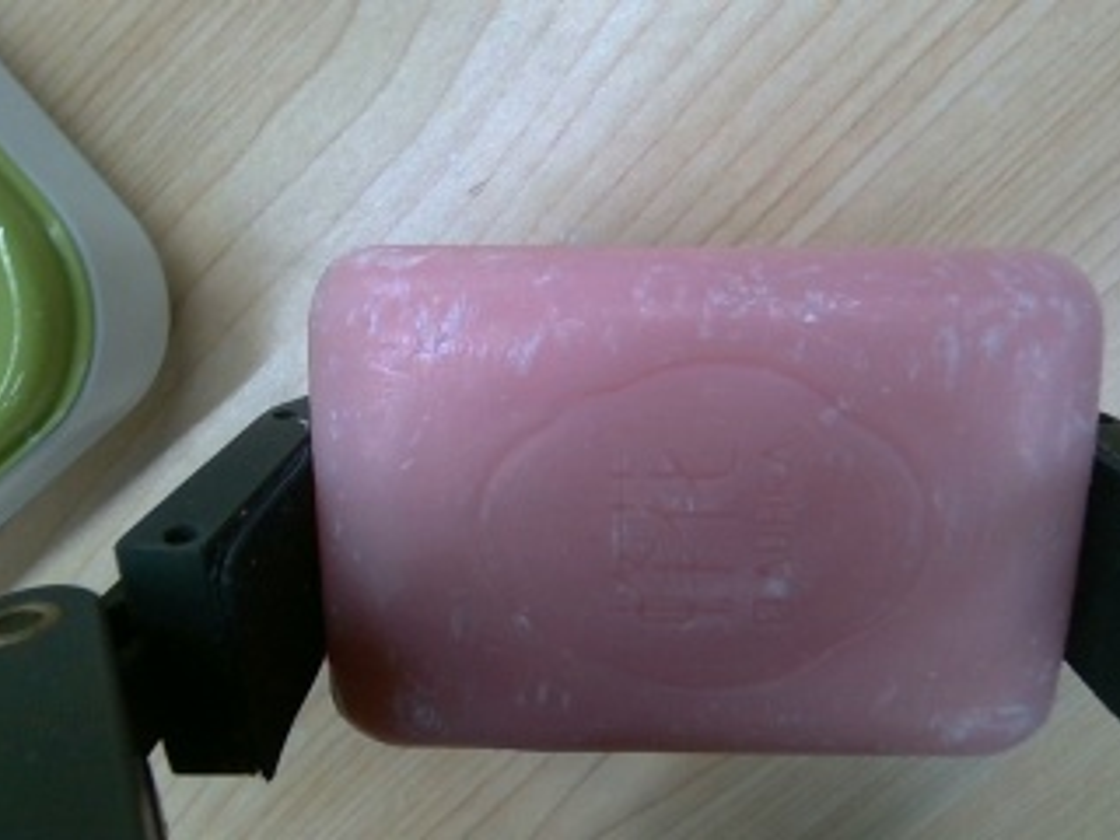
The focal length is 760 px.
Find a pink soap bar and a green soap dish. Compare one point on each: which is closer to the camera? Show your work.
Pink soap bar: at (705, 467), depth ≈ 6.8 cm
Green soap dish: at (8, 267), depth ≈ 9.4 cm
Comparison: 6.8 < 9.4
Closer: pink soap bar
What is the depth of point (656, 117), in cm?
12.4
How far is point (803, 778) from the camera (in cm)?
14.3
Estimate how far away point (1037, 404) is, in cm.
6.7
